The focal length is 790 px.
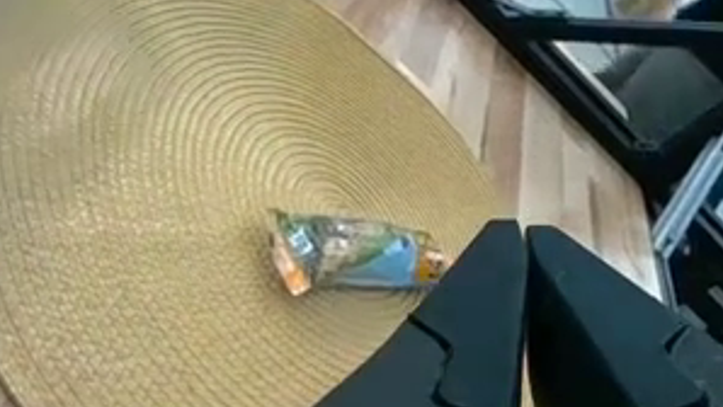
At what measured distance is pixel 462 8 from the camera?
750mm

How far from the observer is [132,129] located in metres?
0.341

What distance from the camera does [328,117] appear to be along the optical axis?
17.92 inches

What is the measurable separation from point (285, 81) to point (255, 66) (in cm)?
2.0

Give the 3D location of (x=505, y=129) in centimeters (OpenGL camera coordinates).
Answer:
(12.0, 6.1, -64.0)

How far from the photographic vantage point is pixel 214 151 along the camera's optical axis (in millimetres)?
370

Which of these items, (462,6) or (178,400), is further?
(462,6)

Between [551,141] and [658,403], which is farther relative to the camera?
[551,141]

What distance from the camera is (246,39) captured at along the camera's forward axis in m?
0.444

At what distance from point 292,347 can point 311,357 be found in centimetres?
1.0

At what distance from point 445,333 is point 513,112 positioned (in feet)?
2.052

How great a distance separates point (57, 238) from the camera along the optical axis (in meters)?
0.286

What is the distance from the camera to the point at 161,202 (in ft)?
1.080

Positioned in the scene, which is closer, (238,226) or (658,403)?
(658,403)

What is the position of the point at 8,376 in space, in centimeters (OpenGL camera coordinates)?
(-10.1, -4.9, -24.7)

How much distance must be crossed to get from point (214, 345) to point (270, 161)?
0.116 m

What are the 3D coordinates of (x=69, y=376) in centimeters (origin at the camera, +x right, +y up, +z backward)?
(-8.8, -5.2, -26.0)

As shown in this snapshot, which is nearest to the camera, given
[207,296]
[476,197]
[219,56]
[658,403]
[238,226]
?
[658,403]

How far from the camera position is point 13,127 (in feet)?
0.985

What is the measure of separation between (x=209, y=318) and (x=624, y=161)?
60.4cm

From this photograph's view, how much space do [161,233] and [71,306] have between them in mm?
53

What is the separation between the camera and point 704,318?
85.1 cm

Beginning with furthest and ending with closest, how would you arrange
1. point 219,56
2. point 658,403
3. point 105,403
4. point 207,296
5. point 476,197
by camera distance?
point 476,197 → point 219,56 → point 207,296 → point 105,403 → point 658,403
